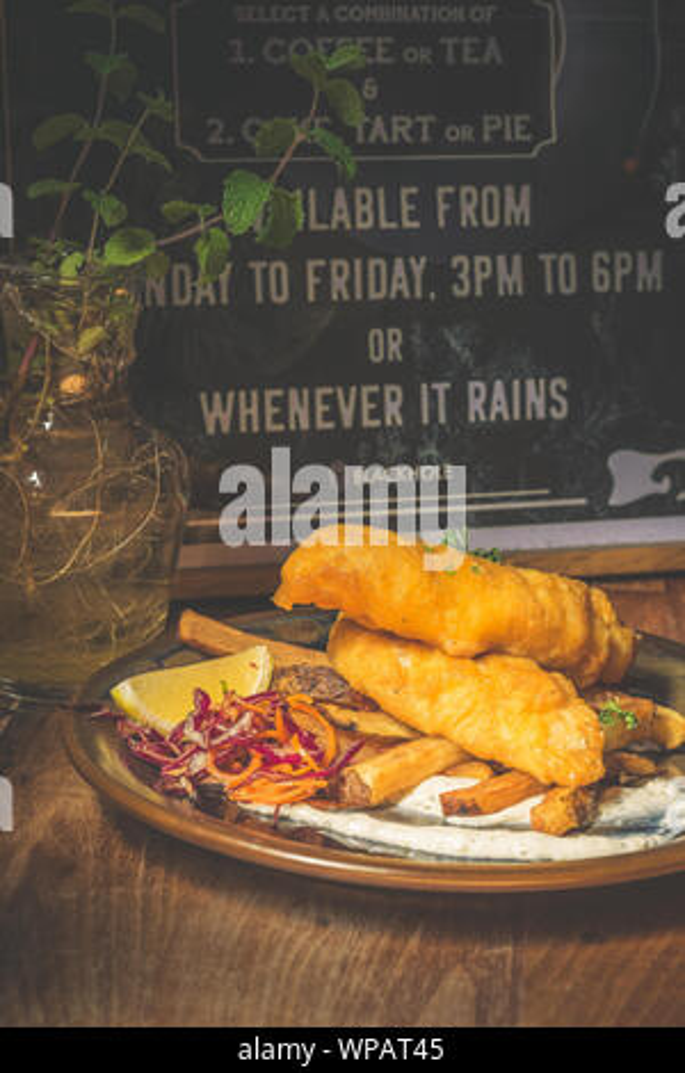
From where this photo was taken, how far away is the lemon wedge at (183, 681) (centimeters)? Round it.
78
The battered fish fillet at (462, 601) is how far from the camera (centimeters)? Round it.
75
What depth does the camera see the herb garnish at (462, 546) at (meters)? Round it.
0.81
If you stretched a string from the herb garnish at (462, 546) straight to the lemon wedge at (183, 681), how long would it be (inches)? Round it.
5
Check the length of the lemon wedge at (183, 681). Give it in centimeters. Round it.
6
